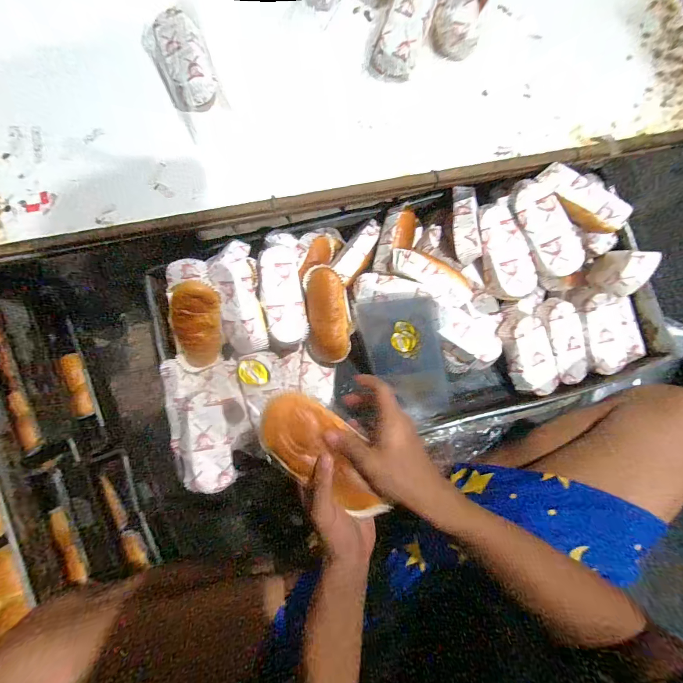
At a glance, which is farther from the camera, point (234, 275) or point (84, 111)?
point (84, 111)

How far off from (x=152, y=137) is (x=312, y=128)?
0.246 metres

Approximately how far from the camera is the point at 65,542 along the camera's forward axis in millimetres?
507

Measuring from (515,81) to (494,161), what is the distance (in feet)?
0.489

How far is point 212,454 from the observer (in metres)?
0.468

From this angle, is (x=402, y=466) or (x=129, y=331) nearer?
(x=402, y=466)

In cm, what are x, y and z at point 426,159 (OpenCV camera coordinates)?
(12.7, -27.2, 47.9)

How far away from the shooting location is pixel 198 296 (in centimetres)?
44.6

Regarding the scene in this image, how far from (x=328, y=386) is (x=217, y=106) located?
46.3 cm

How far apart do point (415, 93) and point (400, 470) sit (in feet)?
1.751

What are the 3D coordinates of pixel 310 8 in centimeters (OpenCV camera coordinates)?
(-5.0, -54.3, 51.5)

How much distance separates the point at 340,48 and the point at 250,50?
142 millimetres

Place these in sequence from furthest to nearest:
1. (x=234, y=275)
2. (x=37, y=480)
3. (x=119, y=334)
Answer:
(x=119, y=334) > (x=37, y=480) > (x=234, y=275)

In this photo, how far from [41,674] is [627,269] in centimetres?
98.3

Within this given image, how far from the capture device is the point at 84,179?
484mm

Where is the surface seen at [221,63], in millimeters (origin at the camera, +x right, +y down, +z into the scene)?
(-180, -418, 478)

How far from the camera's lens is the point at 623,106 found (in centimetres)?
49.1

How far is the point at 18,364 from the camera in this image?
554mm

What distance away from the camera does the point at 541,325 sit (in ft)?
1.685

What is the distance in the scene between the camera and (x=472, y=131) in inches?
19.13

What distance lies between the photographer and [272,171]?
0.489m

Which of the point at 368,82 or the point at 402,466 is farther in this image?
the point at 368,82

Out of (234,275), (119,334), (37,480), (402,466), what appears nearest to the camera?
(402,466)
